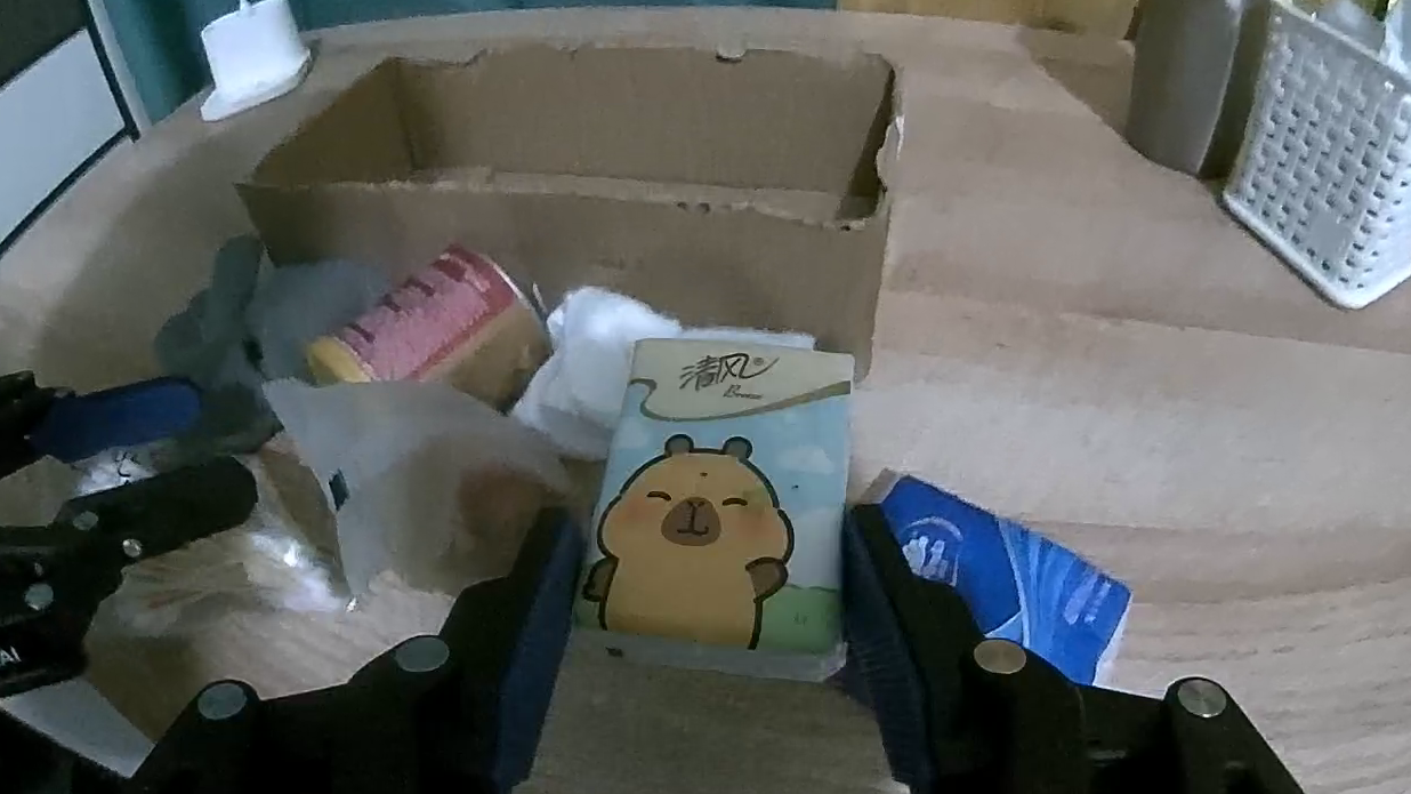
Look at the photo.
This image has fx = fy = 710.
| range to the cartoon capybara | 114 millimetres |
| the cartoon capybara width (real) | 33 millimetres |
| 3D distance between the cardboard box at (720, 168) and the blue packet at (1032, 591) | 226 millimetres |
